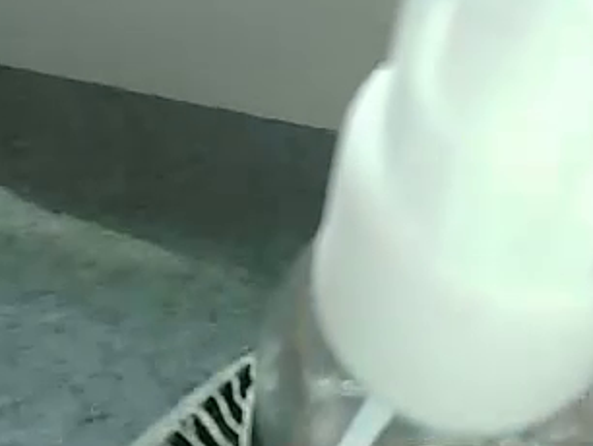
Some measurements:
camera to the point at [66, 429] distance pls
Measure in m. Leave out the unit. 0.324
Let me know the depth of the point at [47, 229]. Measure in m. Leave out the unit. 0.403
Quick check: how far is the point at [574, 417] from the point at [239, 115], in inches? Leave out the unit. 15.7
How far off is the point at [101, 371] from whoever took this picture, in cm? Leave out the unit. 34.5
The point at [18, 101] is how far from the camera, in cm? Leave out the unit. 47.8
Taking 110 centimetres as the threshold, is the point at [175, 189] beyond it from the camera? Nope.
